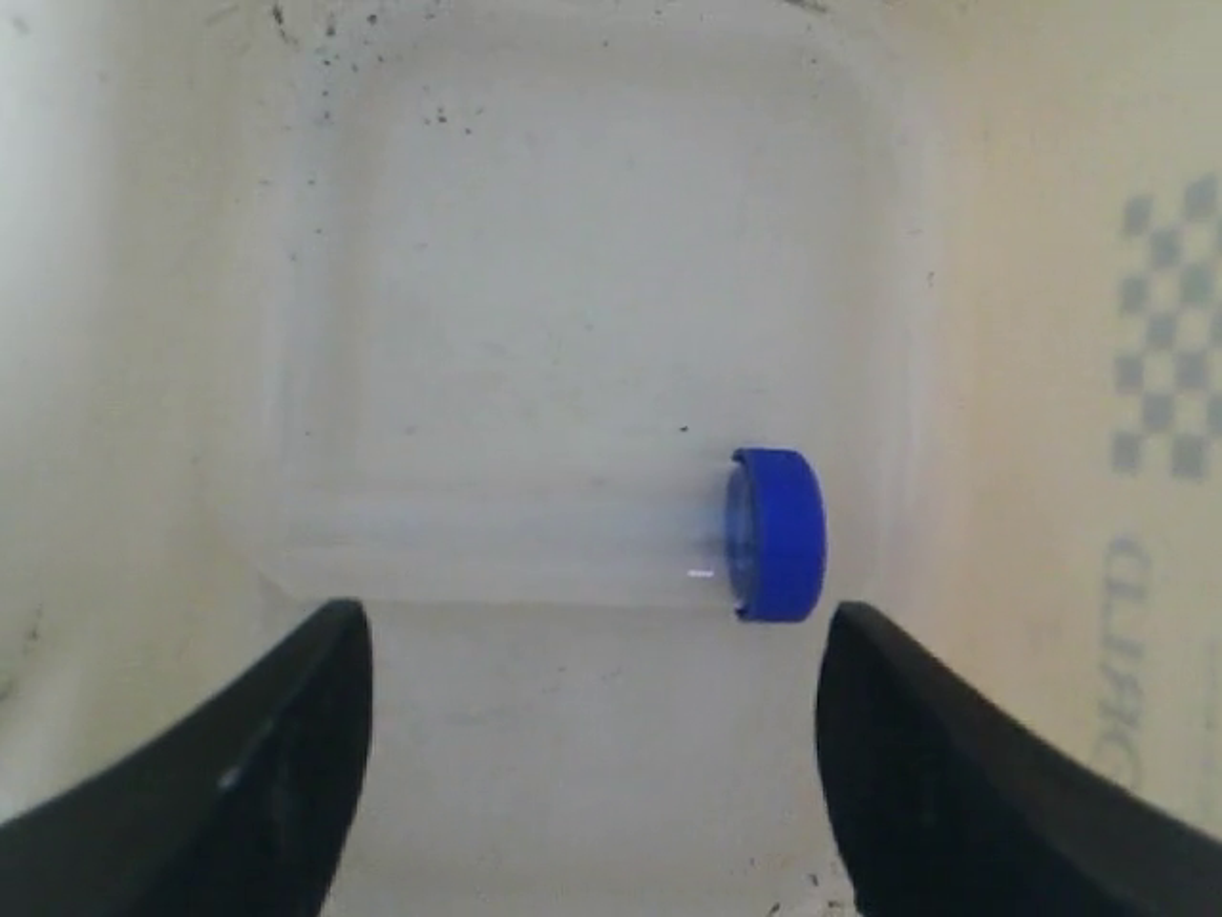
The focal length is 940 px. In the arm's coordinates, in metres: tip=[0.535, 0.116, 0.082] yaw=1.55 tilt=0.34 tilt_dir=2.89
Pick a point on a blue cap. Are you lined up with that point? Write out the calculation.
Blue cap: at (774, 501)
Where the gripper would land: (569, 562)
Error right in the image ≈ 0.039 m
Error up in the image ≈ 0.016 m
Image right, in the arm's axes = (cos(yaw), sin(yaw)) = (cos(1.55), sin(1.55)) = (0.021, 1.000)
Image up, in the arm's axes = (-sin(yaw), cos(yaw)) = (-1.000, 0.021)
Move = error right × image right + error up × image up = 0.039 × (0.021, 1.000) + 0.016 × (-1.000, 0.021) = (-0.015, 0.039) m
New position = tip + move = (0.535, 0.116) + (-0.015, 0.039) = (0.520, 0.155) m
Distance to move = √((-0.015)² + 0.039²) = 0.042 m
Lined up (within 0.02 m)? 0.042 ≥ 0.02, so no
